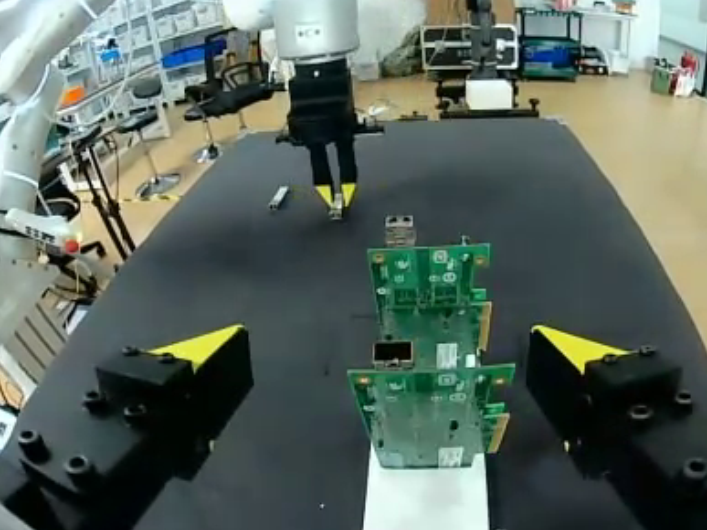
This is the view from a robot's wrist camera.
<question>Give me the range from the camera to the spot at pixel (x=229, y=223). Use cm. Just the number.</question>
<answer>53.3</answer>
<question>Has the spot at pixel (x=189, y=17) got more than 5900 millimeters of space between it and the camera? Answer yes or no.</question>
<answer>No.</answer>
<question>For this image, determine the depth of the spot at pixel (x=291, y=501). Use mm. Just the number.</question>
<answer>237</answer>
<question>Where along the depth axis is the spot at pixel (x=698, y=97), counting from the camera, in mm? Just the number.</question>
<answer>2423</answer>
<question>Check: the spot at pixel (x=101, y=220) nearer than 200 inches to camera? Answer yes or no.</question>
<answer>Yes.</answer>
